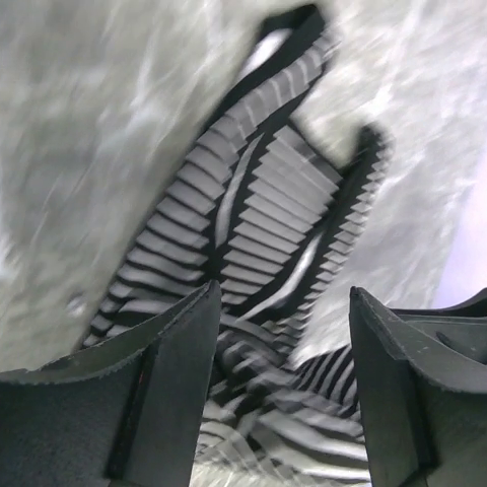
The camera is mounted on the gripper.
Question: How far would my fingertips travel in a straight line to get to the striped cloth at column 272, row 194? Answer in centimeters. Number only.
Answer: 12.9

